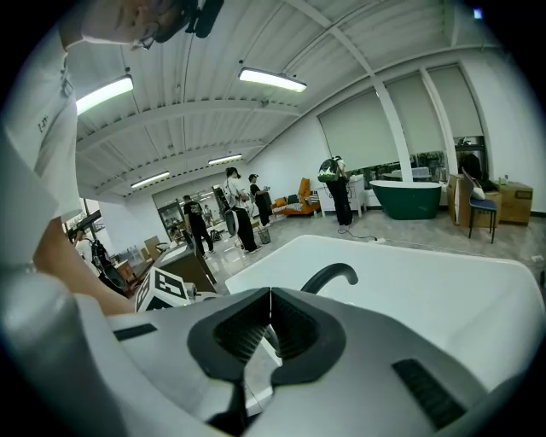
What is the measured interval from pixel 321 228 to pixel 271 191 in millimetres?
3019

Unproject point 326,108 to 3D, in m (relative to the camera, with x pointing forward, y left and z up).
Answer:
(2.250, -1.181, 2.519)

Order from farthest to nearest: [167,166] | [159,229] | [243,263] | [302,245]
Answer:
[159,229], [167,166], [243,263], [302,245]

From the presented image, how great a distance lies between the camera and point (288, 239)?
241.9 centimetres

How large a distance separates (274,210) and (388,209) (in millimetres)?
3033

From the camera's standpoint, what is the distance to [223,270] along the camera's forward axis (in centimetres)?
205.2

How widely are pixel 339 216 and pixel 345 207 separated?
214 mm

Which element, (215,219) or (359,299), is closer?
(359,299)

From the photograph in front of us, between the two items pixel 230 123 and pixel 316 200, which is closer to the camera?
pixel 230 123

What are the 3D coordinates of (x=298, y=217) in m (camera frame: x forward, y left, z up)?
(3.581, -0.684, 0.097)

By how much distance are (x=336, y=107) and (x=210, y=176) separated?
4.067 meters

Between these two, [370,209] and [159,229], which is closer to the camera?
[370,209]

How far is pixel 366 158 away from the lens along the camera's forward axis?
2201 millimetres

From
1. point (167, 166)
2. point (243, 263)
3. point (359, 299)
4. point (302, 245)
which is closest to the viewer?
point (359, 299)

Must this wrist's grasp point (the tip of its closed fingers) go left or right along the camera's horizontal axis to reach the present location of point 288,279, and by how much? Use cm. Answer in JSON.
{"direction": "right", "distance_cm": 11.7}

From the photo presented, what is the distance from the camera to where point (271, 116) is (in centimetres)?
260.5

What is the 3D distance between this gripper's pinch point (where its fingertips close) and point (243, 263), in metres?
2.150

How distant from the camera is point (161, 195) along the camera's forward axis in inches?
132.94

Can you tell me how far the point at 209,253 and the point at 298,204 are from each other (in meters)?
2.648

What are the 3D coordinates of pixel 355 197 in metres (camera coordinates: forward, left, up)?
(2.247, -1.581, 0.449)

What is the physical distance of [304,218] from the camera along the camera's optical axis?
326.4 cm

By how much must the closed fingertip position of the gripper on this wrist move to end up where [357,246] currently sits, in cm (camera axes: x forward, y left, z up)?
(58.9, -51.6, -10.2)

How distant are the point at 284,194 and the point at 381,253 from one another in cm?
405.9

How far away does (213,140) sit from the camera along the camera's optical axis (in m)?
2.773

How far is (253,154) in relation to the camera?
4.328 metres

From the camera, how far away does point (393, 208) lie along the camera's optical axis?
5.189 ft

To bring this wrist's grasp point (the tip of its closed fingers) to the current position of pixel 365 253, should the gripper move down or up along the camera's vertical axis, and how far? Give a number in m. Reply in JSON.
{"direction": "down", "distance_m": 0.141}
